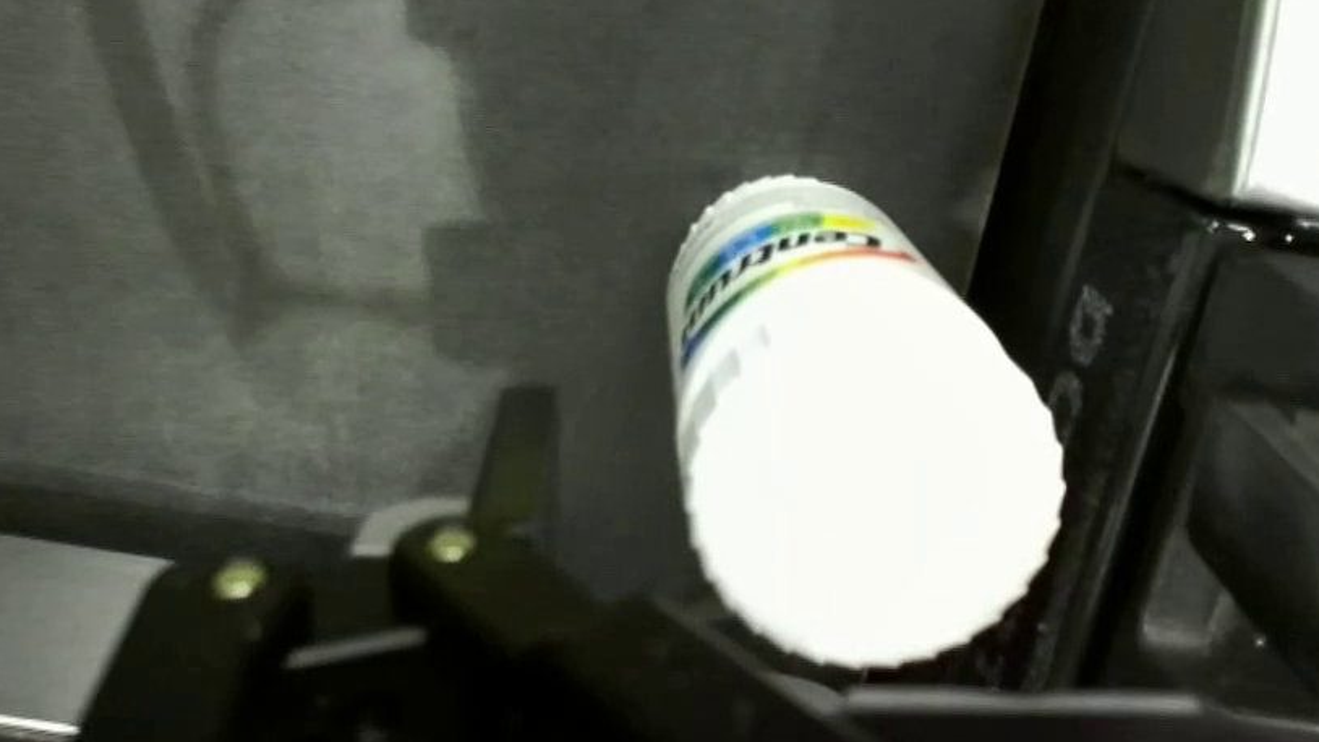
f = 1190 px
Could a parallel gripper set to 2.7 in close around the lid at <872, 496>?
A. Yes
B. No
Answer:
A
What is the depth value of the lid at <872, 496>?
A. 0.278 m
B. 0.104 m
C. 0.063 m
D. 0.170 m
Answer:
D
